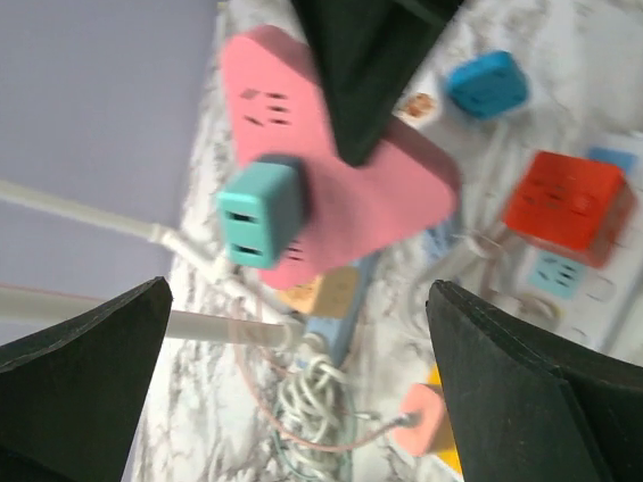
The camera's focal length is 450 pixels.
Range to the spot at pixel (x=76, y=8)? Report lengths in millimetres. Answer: I'd say 700 millimeters.
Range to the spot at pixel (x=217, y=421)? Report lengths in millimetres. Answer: I'd say 617 millimeters.
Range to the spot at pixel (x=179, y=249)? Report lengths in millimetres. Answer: I'd say 736 millimeters.
